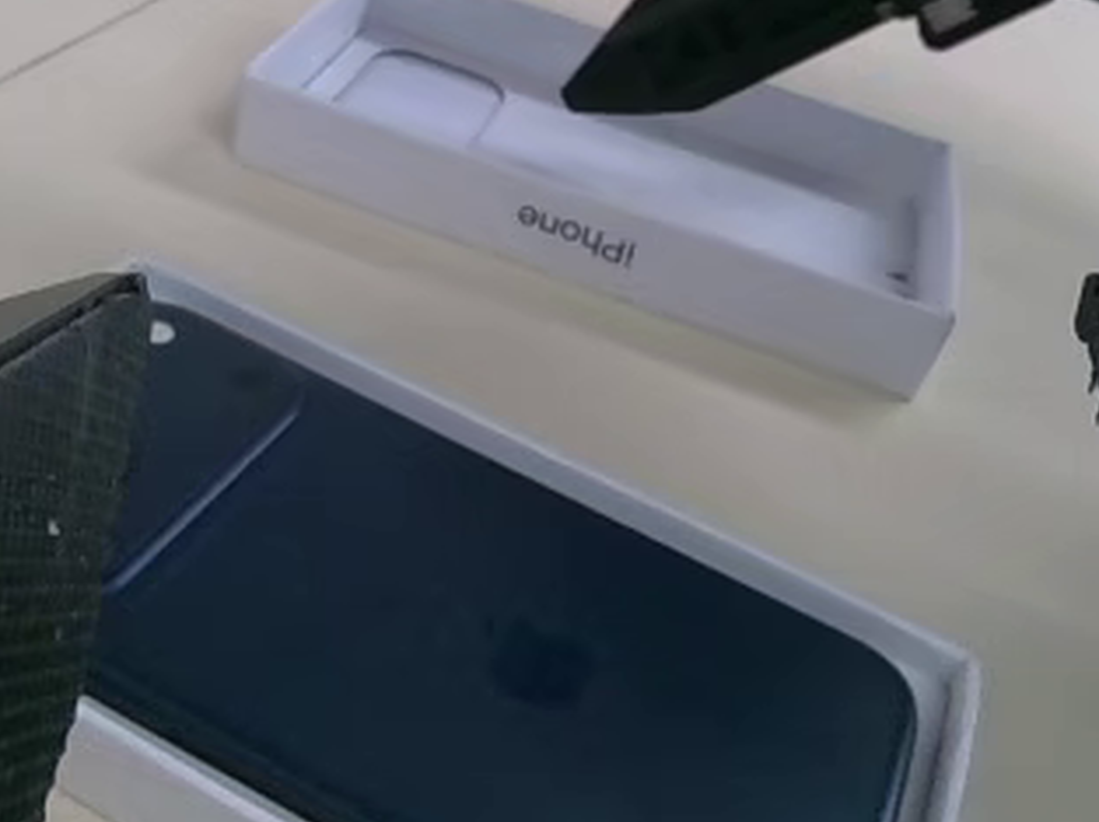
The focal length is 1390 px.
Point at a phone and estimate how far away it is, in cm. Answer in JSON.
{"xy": [638, 767], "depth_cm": 20.7}
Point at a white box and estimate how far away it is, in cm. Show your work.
Location: (824, 201)
Endpoints: (271, 48), (957, 281)
Size in the image = √((957 − 271)² + (281 − 48)²) = 724 px
Physical size ≈ 17.9 cm
Distance = focal length × physical size ÷ size in the image = 1390 × 17.9 ÷ 724 = 34.4 cm
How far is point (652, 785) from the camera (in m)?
0.204
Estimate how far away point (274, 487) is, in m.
0.236
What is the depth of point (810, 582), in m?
0.244
